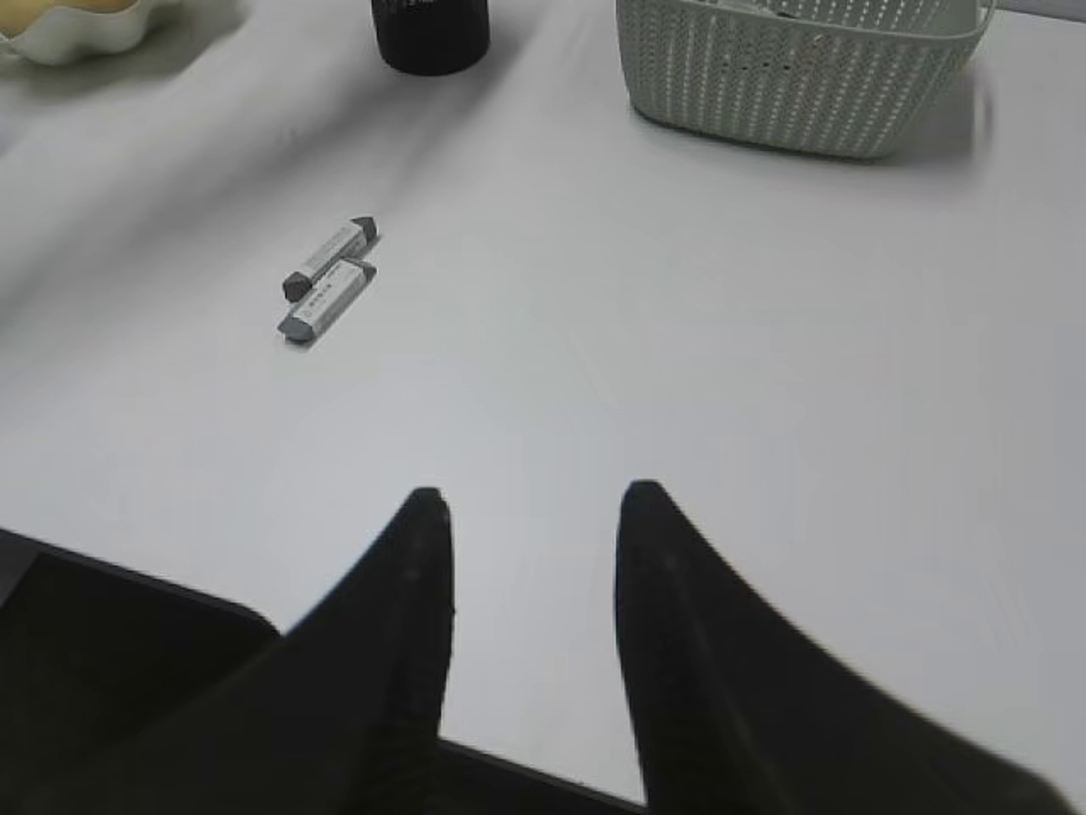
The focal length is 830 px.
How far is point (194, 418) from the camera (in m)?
0.376
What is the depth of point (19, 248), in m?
0.437
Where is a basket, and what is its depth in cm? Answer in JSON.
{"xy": [832, 77], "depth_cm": 43.2}
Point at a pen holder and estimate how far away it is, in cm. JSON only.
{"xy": [428, 38], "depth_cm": 51.6}
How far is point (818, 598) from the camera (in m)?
0.327
